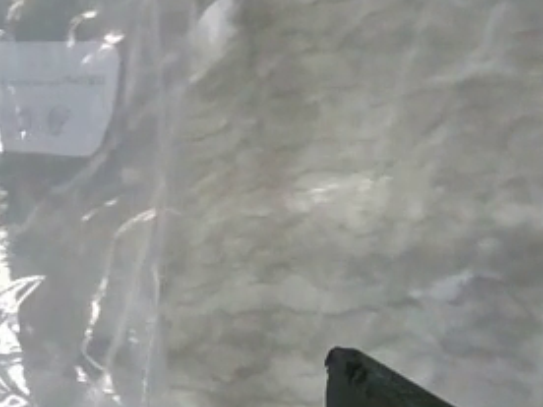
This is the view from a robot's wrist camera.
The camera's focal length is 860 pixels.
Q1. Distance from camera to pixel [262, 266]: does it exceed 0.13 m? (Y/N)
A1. Y.

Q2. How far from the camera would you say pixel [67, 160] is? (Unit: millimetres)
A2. 292 mm.

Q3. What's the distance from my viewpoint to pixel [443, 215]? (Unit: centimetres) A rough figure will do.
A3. 25 cm.

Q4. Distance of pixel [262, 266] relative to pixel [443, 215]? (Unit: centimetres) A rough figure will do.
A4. 6 cm.

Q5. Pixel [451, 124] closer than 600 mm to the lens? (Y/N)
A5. Y.

